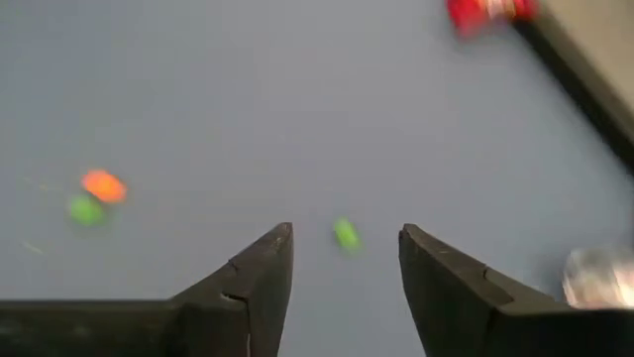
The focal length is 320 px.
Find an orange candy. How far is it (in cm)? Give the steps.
Pixel: (106, 187)
Endpoints: (97, 198), (113, 175)
Apparent size = √((113 - 97)² + (198 - 175)²) = 28 px
Actual size ≈ 1.6 cm
Depth = focal length × actual size / apparent size = 320 × 1.6 / 28 = 18.3 cm
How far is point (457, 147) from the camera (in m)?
0.237
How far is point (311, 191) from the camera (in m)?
0.214
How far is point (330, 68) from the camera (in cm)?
24.4
